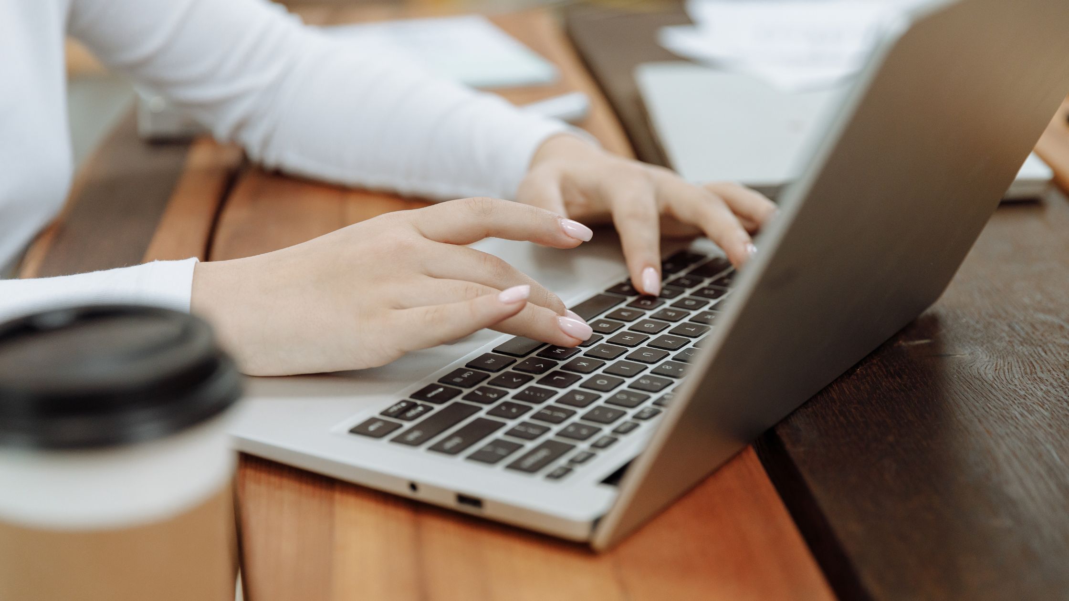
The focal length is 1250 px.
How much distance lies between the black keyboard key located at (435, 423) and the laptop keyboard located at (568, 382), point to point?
6.8cm

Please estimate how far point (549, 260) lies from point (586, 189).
6.6cm

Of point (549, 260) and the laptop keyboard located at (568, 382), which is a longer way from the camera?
Point (549, 260)

